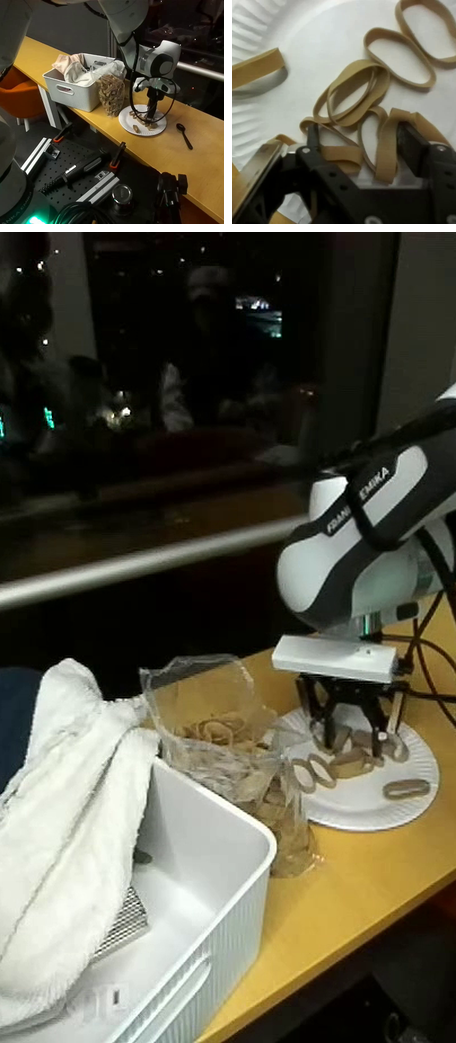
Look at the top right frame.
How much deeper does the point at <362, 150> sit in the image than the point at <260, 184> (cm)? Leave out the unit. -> 7.8
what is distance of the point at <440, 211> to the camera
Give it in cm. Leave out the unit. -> 7.7
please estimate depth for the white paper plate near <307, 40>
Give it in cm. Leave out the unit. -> 15.9
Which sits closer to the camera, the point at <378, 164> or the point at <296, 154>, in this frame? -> point at <296, 154>
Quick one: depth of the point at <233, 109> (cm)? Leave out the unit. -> 17.6
